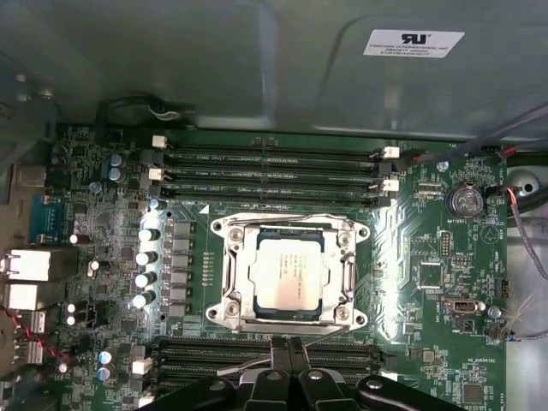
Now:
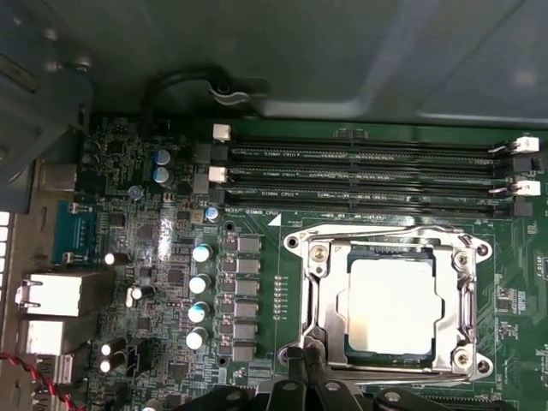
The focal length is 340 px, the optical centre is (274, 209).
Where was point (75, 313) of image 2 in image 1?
[46, 279]
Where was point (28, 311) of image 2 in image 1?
[9, 277]
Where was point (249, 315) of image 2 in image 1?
[182, 282]
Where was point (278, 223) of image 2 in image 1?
[207, 212]
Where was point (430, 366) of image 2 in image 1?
[318, 320]
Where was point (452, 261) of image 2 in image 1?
[337, 241]
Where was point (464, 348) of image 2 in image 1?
[344, 306]
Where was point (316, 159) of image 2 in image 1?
[236, 162]
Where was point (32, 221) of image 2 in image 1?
[12, 210]
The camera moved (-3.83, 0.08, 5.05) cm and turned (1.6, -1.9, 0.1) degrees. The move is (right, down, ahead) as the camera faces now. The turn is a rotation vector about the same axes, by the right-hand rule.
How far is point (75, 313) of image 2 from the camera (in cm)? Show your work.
Match in image 1: (46, 279)
Lens distortion: small
Corrected for the turn = (46, 279) rotated by (-1.6, 1.9, -0.1) degrees = (61, 288)
Parallax in y = 288 − 313 = -25 px
Pixels from centre = 288 − 209 = 79 px
Depth = (focal length × move down − pixels from centre × move ahead) / parallax = (340 × 0.08 − 79 × 5.05) / (-25) = (27.2 − 398.95) / (-25) = -371.75 / (-25) = 14.9 cm
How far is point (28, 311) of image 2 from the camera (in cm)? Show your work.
Match in image 1: (9, 277)
Lens distortion: small
Corrected for the turn = (9, 277) rotated by (-1.6, 1.9, -0.1) degrees = (25, 286)
Parallax in y = 286 − 311 = -25 px
Pixels from centre = 286 − 209 = 77 px
Depth = (focal length × move down − pixels from centre × move ahead) / parallax = (340 × 0.08 − 77 × 5.05) / (-25) = (27.2 − 388.85) / (-25) = -361.65 / (-25) = 14.5 cm
